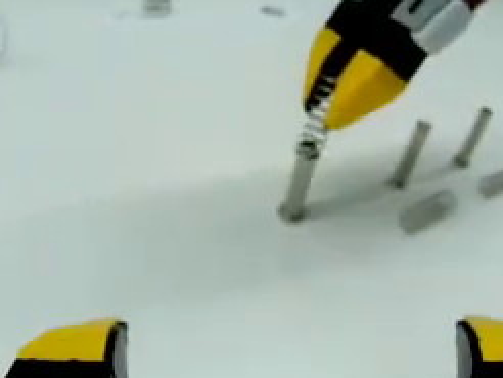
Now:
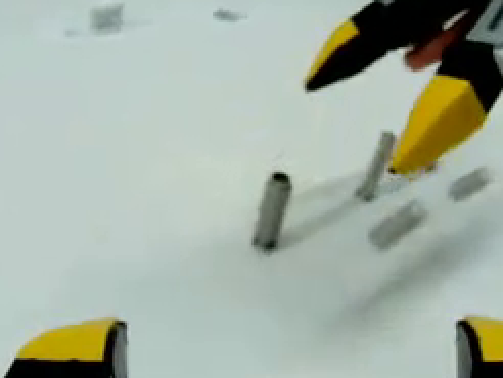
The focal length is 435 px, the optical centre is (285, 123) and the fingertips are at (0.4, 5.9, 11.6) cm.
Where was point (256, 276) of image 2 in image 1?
[279, 250]
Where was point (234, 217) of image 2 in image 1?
[260, 191]
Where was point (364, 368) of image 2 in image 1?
[383, 354]
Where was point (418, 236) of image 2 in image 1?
[447, 225]
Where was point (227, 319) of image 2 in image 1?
[248, 287]
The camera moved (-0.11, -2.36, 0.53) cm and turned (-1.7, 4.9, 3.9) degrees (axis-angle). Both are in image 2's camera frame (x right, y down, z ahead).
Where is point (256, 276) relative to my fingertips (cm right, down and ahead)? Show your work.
Same point in image 1: (279, 250)
Lens distortion: too large to triangulate
Estimated depth ≈ 24.6 cm
Right of the camera ≈ -1.7 cm
Down from the camera ≈ 9.1 cm
From the fingertips = (right, down, depth) − fingertips = (-1.7, 9.1, 24.6) − (0.4, 5.9, 11.6) = (-2.1, 3.2, 13.0) cm
Is that point where the fingertips would close? no
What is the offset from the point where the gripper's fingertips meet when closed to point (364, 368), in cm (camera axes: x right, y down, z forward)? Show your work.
Same point in image 1: (383, 354)
Lens distortion: too large to triangulate
Estimated depth ≈ 20.6 cm
Right of the camera ≈ 4.3 cm
Down from the camera ≈ 13.3 cm
From the fingertips = (right, down, depth) − fingertips = (4.3, 13.3, 20.6) − (0.4, 5.9, 11.6) = (3.9, 7.4, 9.0) cm
Is that point where the fingertips would close? no
